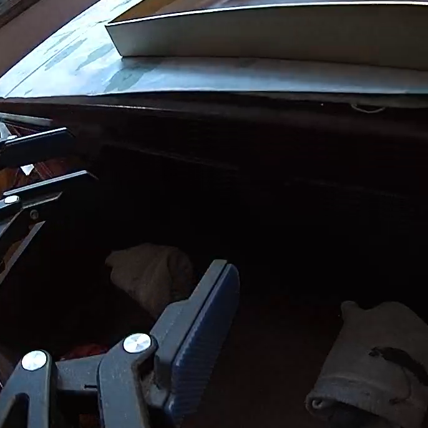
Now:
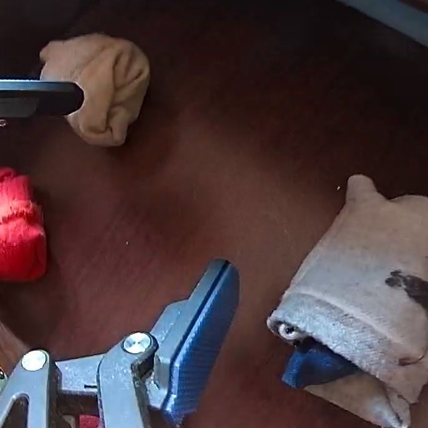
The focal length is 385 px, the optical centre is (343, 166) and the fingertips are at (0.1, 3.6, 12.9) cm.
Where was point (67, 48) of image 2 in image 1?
[128, 255]
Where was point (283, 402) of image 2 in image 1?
out of view
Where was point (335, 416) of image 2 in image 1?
out of view
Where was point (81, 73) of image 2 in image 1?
[144, 272]
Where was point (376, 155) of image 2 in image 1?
[357, 295]
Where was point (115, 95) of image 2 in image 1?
[168, 285]
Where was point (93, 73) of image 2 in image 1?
[149, 271]
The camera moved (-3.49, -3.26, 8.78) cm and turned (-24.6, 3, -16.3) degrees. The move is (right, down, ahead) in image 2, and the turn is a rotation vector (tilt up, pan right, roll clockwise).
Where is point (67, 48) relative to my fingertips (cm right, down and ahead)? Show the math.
In image 1: (128, 255)
Lens distortion: too large to triangulate
Estimated depth ≈ 17.5 cm
Right of the camera ≈ -16.3 cm
Down from the camera ≈ -6.9 cm
Offset = (right, down, depth) - fingertips = (-16.3, -6.9, 17.5) - (0.1, 3.6, 12.9) = (-16.4, -10.5, 4.6) cm
Would the fingertips close on that exact spot? no
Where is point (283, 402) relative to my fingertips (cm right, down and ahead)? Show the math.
In image 1: out of view, so can't triangulate
Estimated depth ≈ 15.6 cm
Right of the camera ≈ -2.9 cm
Down from the camera ≈ 11.2 cm
Offset = (right, down, depth) - fingertips = (-2.9, 11.2, 15.6) - (0.1, 3.6, 12.9) = (-3.0, 7.6, 2.7) cm
Would the fingertips close on that exact spot? no
